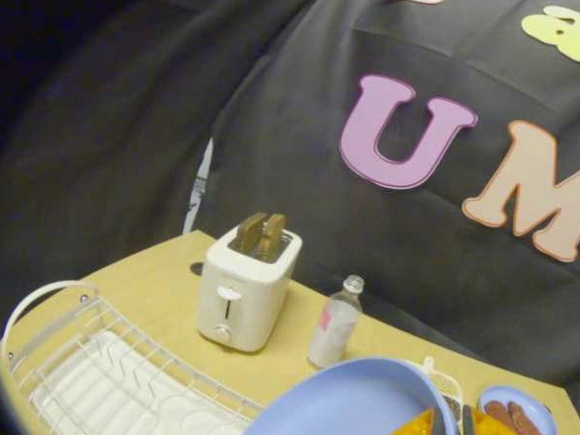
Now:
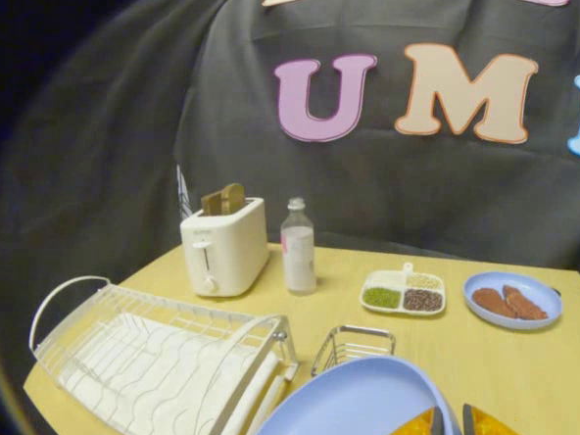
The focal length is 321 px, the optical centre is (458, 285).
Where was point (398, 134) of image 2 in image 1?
[460, 213]
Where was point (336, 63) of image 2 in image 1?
[432, 103]
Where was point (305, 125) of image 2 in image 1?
[366, 158]
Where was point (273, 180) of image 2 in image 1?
[308, 205]
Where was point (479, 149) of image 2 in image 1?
[528, 255]
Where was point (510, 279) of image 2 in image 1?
[516, 396]
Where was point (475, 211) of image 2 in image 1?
[498, 311]
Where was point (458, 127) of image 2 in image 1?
[520, 229]
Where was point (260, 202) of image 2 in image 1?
[298, 244]
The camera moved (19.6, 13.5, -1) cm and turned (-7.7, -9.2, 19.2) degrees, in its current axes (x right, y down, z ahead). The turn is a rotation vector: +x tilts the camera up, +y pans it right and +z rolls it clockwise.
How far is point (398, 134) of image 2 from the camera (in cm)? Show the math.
Same point in image 1: (460, 213)
Lens distortion: too large to triangulate
Depth ≈ 73.9 cm
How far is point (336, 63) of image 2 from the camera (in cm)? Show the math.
Same point in image 1: (432, 103)
Lens distortion: too large to triangulate
Depth ≈ 61.9 cm
